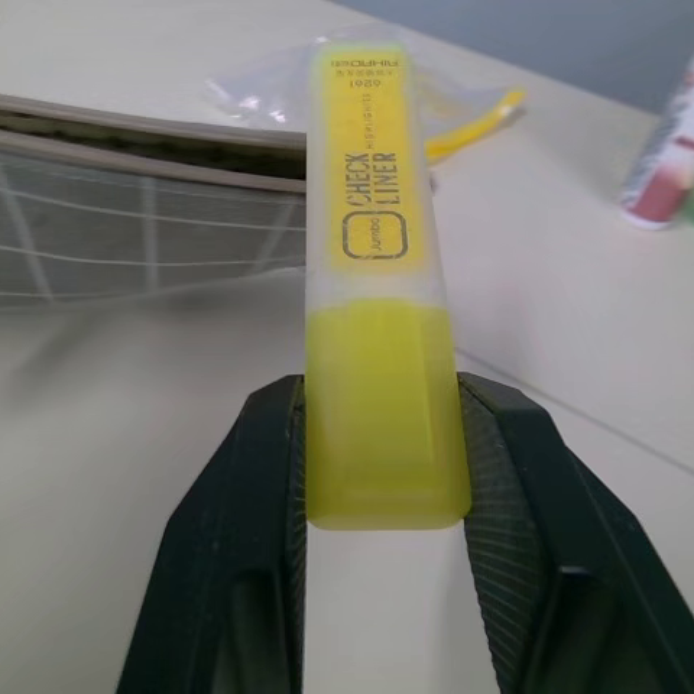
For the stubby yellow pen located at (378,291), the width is 2.5 centimeters.
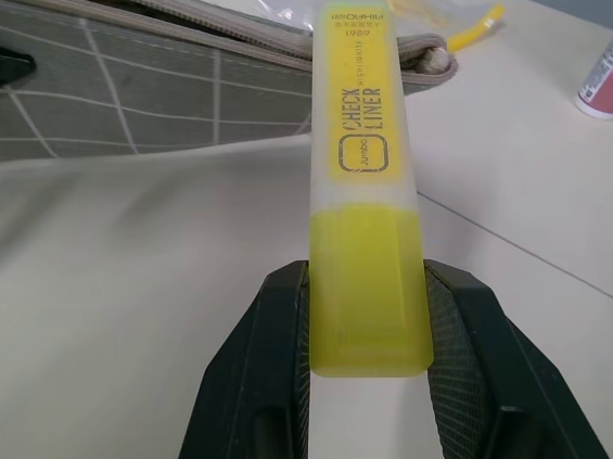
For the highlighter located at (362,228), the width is 2.5 centimeters.
